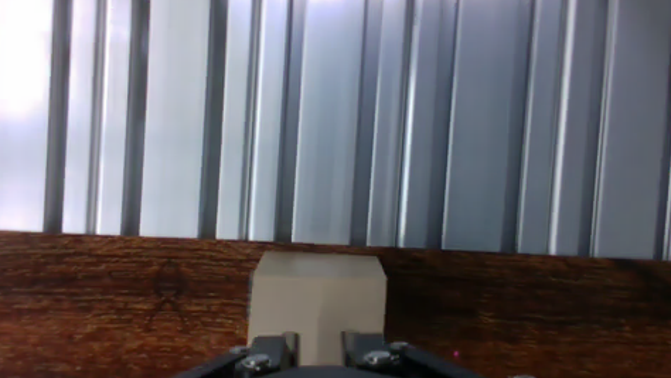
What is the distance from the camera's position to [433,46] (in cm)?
33.3

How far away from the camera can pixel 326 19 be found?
33.2cm

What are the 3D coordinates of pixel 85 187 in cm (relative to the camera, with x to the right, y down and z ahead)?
(-13.1, -0.1, 33.5)

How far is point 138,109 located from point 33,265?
9.7cm

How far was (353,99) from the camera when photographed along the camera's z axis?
1.099 feet

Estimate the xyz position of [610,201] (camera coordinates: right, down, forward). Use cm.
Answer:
(14.5, 0.7, 34.0)

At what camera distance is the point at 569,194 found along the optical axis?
340 mm

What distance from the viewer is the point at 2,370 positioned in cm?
33.7

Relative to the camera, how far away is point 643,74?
33.6cm

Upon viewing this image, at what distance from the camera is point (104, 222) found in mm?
336

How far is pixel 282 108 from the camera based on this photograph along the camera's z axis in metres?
0.335

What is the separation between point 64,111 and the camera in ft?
1.093

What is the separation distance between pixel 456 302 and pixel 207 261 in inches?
5.23

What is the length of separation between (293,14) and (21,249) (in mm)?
187

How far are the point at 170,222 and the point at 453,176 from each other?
0.151 meters

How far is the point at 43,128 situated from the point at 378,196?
0.587 ft

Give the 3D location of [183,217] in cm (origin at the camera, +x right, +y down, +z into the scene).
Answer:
(-8.0, 1.5, 33.7)

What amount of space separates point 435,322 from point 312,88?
0.456ft
